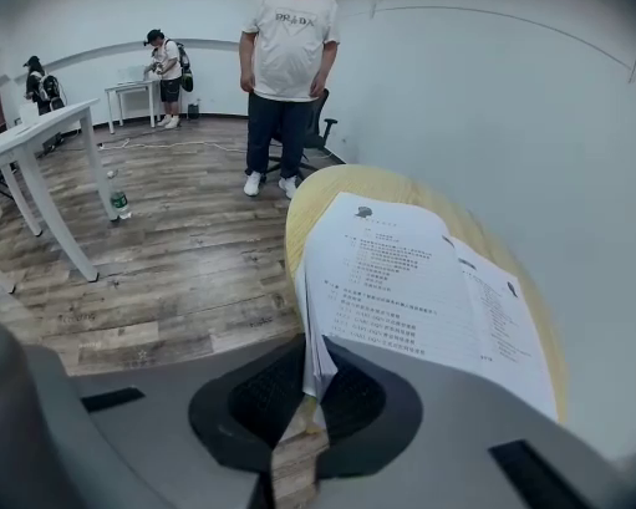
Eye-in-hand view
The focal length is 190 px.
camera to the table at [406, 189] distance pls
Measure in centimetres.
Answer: Roughly 38 centimetres from the viewpoint.
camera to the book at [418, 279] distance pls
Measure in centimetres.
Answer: Roughly 16 centimetres from the viewpoint.
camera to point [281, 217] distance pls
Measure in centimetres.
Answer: Roughly 135 centimetres from the viewpoint.
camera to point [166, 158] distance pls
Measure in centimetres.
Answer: Roughly 150 centimetres from the viewpoint.
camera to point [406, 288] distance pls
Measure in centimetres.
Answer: Roughly 15 centimetres from the viewpoint.
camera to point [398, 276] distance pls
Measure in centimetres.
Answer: Roughly 16 centimetres from the viewpoint.
